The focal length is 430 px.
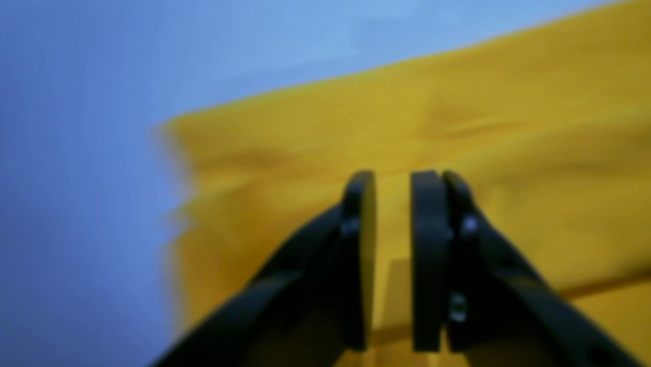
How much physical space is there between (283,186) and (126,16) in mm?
134

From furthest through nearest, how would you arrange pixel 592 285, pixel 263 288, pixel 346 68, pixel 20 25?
1. pixel 20 25
2. pixel 346 68
3. pixel 592 285
4. pixel 263 288

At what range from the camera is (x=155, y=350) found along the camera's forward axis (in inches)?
7.51

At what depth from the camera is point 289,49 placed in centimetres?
21.2

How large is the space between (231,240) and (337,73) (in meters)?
0.09

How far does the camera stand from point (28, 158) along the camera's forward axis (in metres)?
0.24

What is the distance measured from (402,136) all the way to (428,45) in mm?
44

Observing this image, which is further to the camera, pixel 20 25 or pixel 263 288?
pixel 20 25

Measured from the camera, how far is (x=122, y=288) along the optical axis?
8.07 inches

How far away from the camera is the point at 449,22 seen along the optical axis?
0.19 meters

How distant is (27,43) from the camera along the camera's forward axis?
26.9 centimetres

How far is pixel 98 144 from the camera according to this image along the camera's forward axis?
23.2cm

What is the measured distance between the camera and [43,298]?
0.22 metres

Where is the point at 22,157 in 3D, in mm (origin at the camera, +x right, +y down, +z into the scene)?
(-150, -12, 246)

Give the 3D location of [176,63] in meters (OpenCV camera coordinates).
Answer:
(-0.071, -0.058, 0.231)

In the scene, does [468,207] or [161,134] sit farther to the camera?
[161,134]

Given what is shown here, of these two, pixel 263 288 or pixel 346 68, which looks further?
pixel 346 68

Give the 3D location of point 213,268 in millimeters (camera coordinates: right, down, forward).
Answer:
(-47, 37, 193)

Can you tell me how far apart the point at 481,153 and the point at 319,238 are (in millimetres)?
100

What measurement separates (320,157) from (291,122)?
0.02 m

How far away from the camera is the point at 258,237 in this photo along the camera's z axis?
0.19 m

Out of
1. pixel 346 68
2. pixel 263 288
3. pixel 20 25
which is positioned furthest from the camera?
pixel 20 25

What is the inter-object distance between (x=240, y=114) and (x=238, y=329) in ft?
0.49
